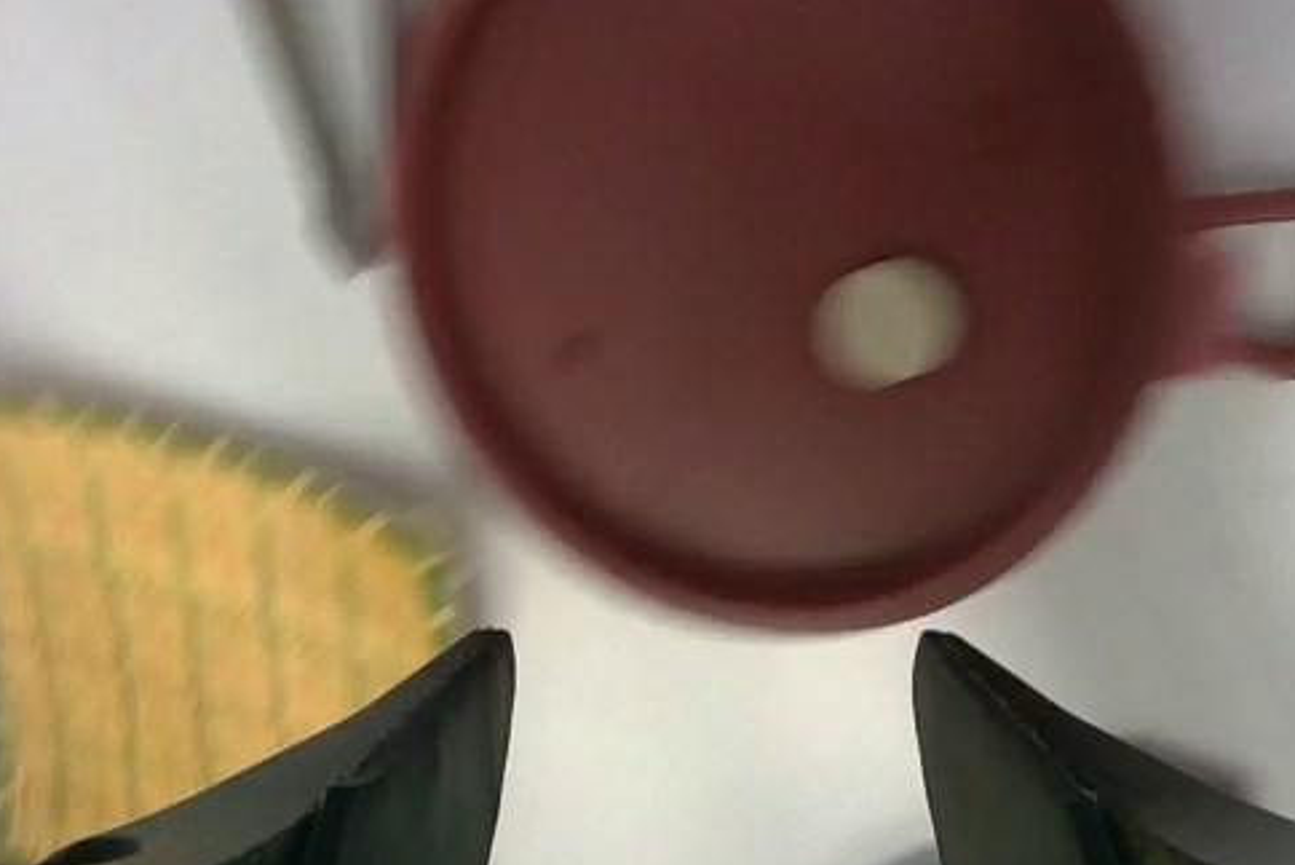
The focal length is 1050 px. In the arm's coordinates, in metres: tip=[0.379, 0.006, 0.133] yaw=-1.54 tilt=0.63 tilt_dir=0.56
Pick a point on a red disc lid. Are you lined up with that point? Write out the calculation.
Red disc lid: at (721, 105)
Going straight down, the gripper lands at: (819, 524)
Gap right in the image ≈ -0.019 m
Gap up in the image ≈ 0.076 m
Image right, in the arm's axes = (cos(yaw), sin(yaw)) = (cos(-1.54), sin(-1.54)) = (0.031, -1.000)
Image up, in the arm's axes = (-sin(yaw), cos(yaw)) = (1.000, 0.031)
Move = gap right × image right + gap up × image up = -0.019 × (0.031, -1.000) + 0.076 × (1.000, 0.031) = (0.075, 0.021) m
Target = tip + move = (0.379, 0.006) + (0.075, 0.021) = (0.454, 0.027) m
Distance to move = √(0.075² + 0.021²) = 0.078 m
Lined up (within 0.02 m)? 0.078 ≥ 0.02, so no
